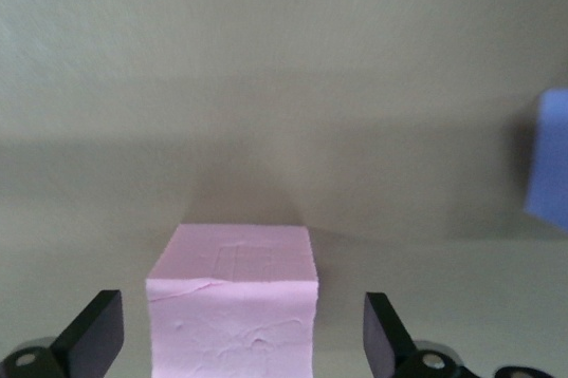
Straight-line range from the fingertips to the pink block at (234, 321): 2.0 cm.
